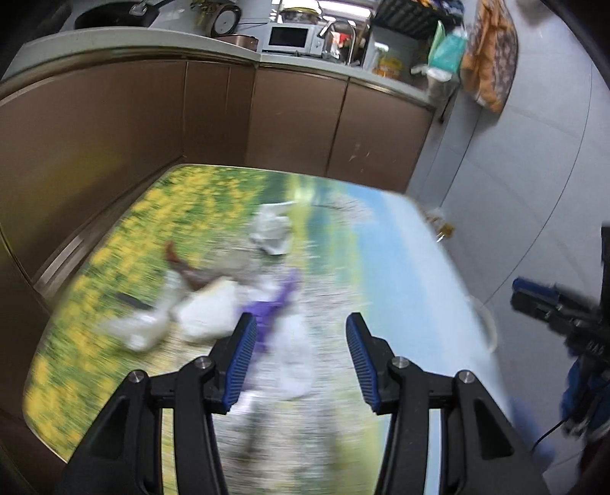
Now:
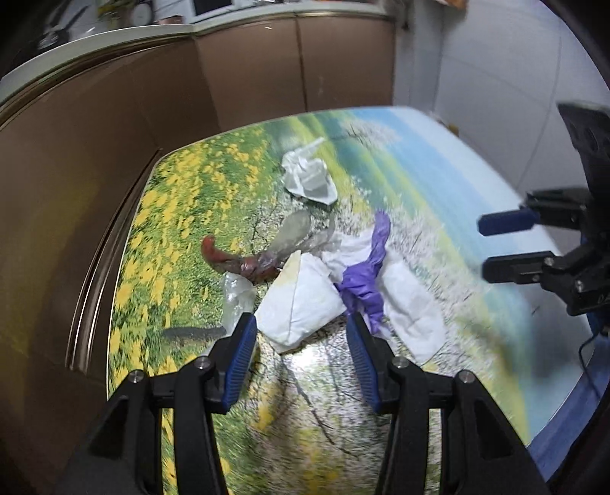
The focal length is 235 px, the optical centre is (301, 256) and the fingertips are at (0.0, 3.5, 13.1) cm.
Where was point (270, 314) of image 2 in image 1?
[187, 311]
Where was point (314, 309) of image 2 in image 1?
[219, 320]
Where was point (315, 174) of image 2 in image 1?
[272, 228]
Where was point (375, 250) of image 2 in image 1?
[279, 297]
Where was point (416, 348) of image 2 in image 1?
[283, 385]
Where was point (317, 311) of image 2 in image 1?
[220, 322]
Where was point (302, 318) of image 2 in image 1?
[208, 322]
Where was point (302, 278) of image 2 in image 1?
[219, 295]
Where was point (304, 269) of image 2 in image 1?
[224, 290]
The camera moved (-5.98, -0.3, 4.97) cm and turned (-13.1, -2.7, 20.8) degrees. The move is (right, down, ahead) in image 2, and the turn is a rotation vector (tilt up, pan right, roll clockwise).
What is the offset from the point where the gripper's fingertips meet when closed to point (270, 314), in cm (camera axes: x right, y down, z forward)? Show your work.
Same point in image 1: (187, 311)
Lens distortion: too large to triangulate
Estimated depth ≈ 15.9 cm
Right of the camera ≈ -2.1 cm
Down from the camera ≈ 4.1 cm
Offset = (right, down, depth) - fingertips = (-2.1, 4.1, 15.9) - (0.0, 3.5, 13.1) = (-2.1, 0.6, 2.8) cm
Between the fingers? no
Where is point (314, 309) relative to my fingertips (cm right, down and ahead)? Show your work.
Same point in image 1: (219, 320)
Lens distortion: too large to triangulate
Estimated depth ≈ 15.7 cm
Right of the camera ≈ 0.9 cm
Down from the camera ≈ 3.7 cm
Offset = (right, down, depth) - fingertips = (0.9, 3.7, 15.7) - (0.0, 3.5, 13.1) = (0.9, 0.2, 2.6) cm
Between the fingers? no
